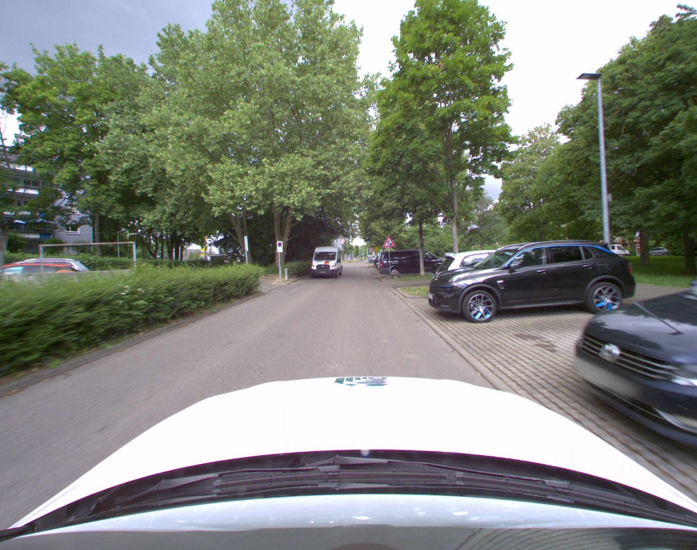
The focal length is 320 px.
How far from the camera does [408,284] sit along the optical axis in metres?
16.4

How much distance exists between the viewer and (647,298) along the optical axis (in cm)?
319

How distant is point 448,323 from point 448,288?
0.77 meters

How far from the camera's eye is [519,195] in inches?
1441

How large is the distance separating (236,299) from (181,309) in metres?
3.55

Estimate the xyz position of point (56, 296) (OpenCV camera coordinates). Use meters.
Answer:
(-4.07, 0.29, 4.59)

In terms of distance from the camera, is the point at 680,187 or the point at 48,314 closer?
the point at 48,314

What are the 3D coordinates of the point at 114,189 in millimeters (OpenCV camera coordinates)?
(-19435, -7051, 26719)

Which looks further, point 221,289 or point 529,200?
point 529,200

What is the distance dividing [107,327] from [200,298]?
3.09 metres

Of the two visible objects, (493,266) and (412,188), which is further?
(412,188)

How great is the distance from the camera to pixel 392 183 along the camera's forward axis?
12324mm

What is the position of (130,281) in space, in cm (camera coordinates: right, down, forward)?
(-411, 12, 614)

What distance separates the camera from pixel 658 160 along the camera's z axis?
45.0 ft

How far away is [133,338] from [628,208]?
716 inches

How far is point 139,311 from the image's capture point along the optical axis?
6.16 metres

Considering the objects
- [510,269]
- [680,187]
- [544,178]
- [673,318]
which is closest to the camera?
[673,318]

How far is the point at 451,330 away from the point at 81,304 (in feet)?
20.6

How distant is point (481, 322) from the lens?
22.3ft

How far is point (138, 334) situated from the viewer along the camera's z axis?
6.39 metres

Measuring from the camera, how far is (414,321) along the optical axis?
24.3ft

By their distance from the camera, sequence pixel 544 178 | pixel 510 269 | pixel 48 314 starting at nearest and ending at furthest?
pixel 48 314, pixel 510 269, pixel 544 178

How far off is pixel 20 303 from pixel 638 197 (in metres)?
19.5
